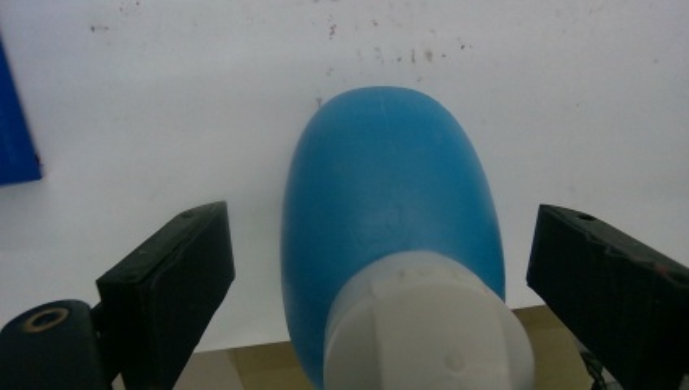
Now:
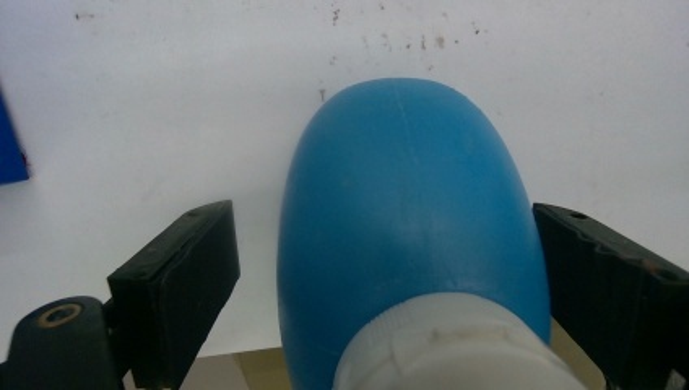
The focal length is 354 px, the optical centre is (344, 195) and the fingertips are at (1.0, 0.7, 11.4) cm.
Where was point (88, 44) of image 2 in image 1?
[102, 54]
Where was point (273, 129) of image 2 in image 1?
[273, 133]
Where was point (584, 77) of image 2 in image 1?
[561, 89]
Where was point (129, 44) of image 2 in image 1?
[140, 54]
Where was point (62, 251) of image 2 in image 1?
[70, 248]
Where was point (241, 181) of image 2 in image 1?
[241, 181]
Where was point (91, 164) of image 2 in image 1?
[101, 166]
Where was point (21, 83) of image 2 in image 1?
[38, 89]
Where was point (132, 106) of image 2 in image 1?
[141, 111]
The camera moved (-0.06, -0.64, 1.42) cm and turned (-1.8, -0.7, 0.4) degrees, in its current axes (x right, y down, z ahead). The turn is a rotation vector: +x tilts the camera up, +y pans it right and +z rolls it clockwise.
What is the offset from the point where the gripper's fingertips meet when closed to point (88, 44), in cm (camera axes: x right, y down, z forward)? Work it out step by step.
In image 1: (102, 54)
Lens distortion: small
Corrected for the turn = (102, 54) rotated by (1.8, 0.7, -0.4) degrees = (104, 44)
Disparity in x = 104 − 88 = 16 px
Pixels from centre = 104 − 344 = -240 px
Depth = (focal length × move right − pixels from centre × move ahead) / disparity = (354 × (-0.06) − (-240) × 1.42) / 16 = (-21.24 − (-340.8)) / 16 = 319.56 / 16 = 20.0 cm
Right of the camera ≈ -14.7 cm
Down from the camera ≈ -8.6 cm
Offset = (right, down, depth) − fingertips = (-14.7, -8.6, 20.0) − (1.0, 0.7, 11.4) = (-15.7, -9.3, 8.6) cm
Would closing now pinch that exact spot? no
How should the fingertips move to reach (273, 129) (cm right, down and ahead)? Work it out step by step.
In image 1: (273, 133)
Lens distortion: small
Corrected for the turn = (273, 133) rotated by (1.8, 0.7, -0.4) degrees = (277, 122)
Disparity in y = 122 − 129 = -7 px, too small to triangulate
Depth by eye ≈ 21.5 cm
Right of the camera = (x − centre x) × depth / focal length = (273 − 344) × 21.5 / 354 = -4.3 cm
Down from the camera = (y − centre y) × depth / focal length = (129 − 195) × 21.5 / 354 = -4.0 cm
Offset = (right, down, depth) − fingertips = (-4.3, -4.0, 21.5) − (1.0, 0.7, 11.4) = (-5.3, -4.7, 10.1) cm
Would closing now pinch that exact spot? no
